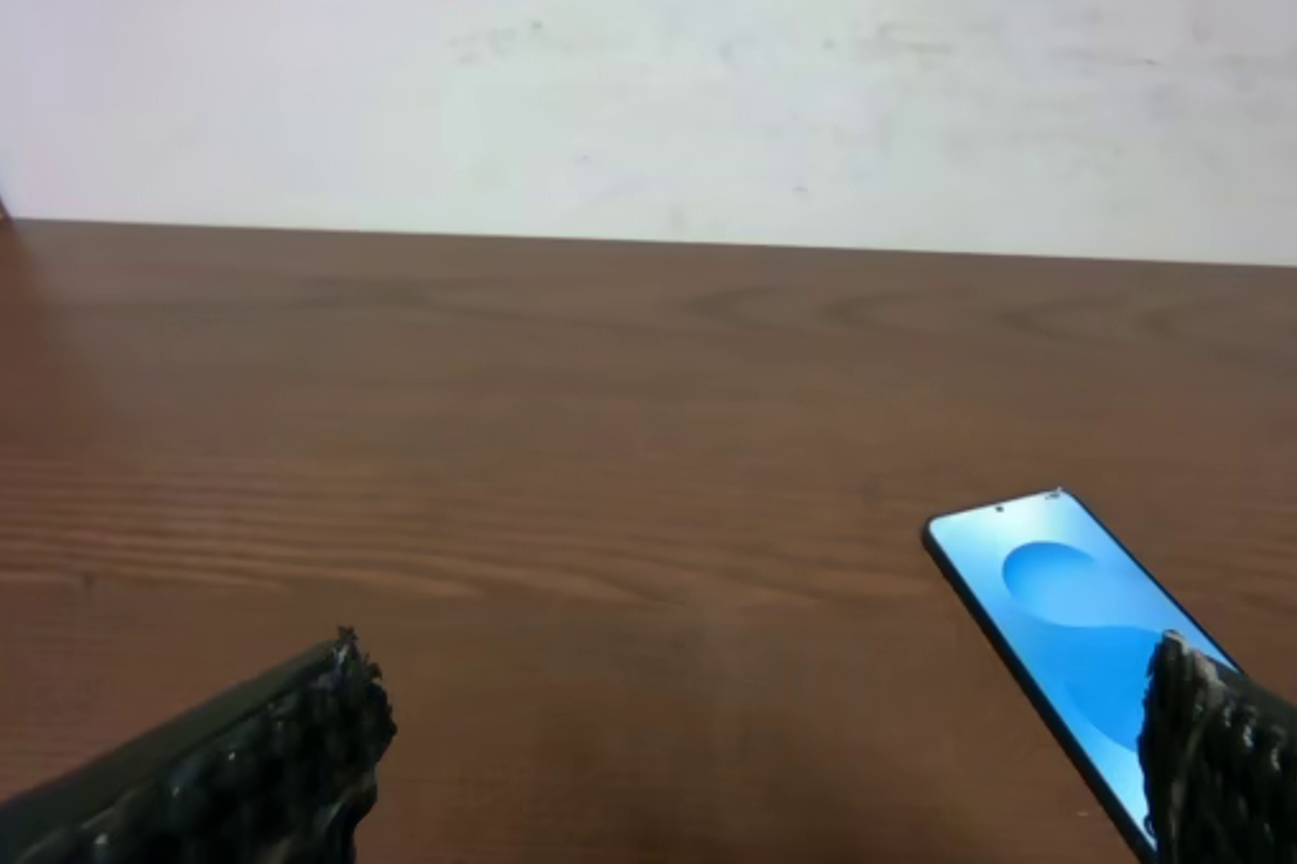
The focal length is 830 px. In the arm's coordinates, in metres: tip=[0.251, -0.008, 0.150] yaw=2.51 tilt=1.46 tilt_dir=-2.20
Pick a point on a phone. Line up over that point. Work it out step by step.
Phone: at (1076, 612)
Where the gripper would land: below the picture
Error right in the picture ~ 0.119 m
Error up in the picture ~ 0.160 m
Picture right, in the arm's axes = (cos(yaw), sin(yaw)) = (cos(2.51), sin(2.51)) = (-0.807, 0.590)
Picture up, in the arm's axes = (-sin(yaw), cos(yaw)) = (-0.590, -0.807)
Move = error right * picture right + error up * picture up = 0.119 * (-0.807, 0.590) + 0.160 * (-0.590, -0.807) = (-0.190, -0.059) m
Target = tip + move = (0.251, -0.008) + (-0.190, -0.059) = (0.061, -0.067) m
Distance to move = sqrt((-0.190)**2 + (-0.059)**2) = 0.199 m
Lined up to begin with (within 0.02 m)? 0.199 >= 0.02, so no
